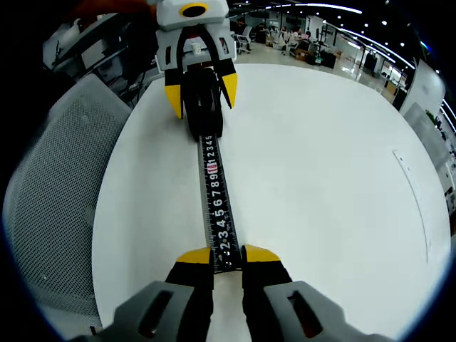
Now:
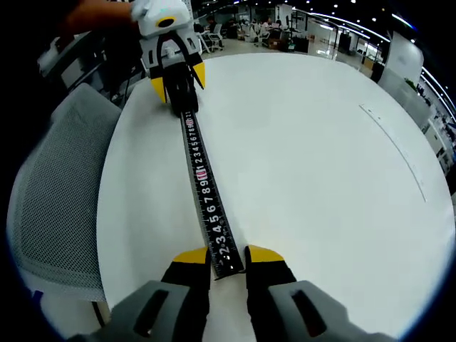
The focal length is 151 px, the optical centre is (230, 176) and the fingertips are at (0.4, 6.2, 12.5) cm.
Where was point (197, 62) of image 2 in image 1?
[229, 72]
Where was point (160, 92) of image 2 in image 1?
[175, 103]
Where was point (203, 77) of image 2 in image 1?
[233, 93]
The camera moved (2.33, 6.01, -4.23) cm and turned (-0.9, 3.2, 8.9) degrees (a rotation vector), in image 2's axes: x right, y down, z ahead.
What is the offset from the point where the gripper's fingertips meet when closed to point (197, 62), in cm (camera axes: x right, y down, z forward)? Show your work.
In image 1: (229, 72)
Lens distortion: too large to triangulate
Estimated depth ≈ 19.5 cm
Right of the camera ≈ -5.6 cm
Down from the camera ≈ -19.2 cm
From the fingertips = (right, down, depth) - fingertips = (-5.6, -19.2, 19.5) - (0.4, 6.2, 12.5) = (-6.0, -25.4, 7.0) cm
If I closed now, would that point be between the fingertips? no
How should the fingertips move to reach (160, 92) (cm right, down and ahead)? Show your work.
In image 1: (175, 103)
Lens distortion: too large to triangulate
Estimated depth ≈ 20.3 cm
Right of the camera ≈ -11.7 cm
Down from the camera ≈ -14.1 cm
From the fingertips = (right, down, depth) - fingertips = (-11.7, -14.1, 20.3) - (0.4, 6.2, 12.5) = (-12.1, -20.3, 7.8) cm
If I closed now, would that point be between the fingertips? no
